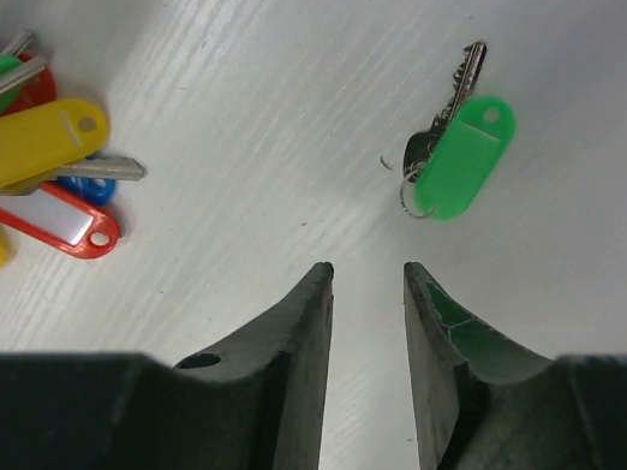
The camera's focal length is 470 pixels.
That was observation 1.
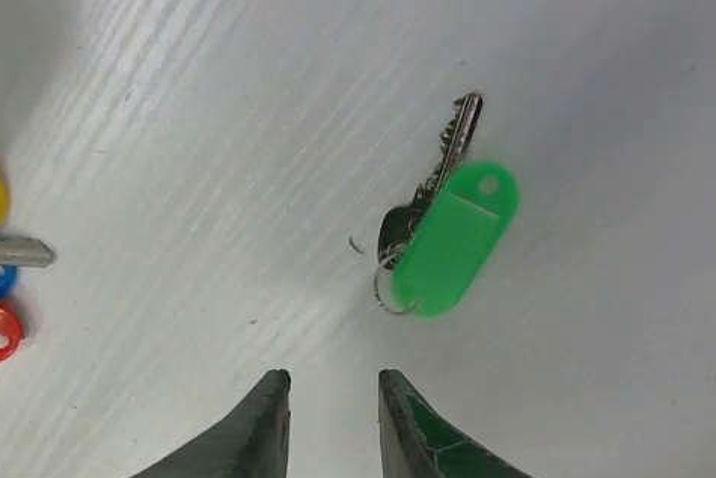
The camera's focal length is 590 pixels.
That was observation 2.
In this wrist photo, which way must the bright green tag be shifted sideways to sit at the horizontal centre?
left
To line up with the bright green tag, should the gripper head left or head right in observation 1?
right
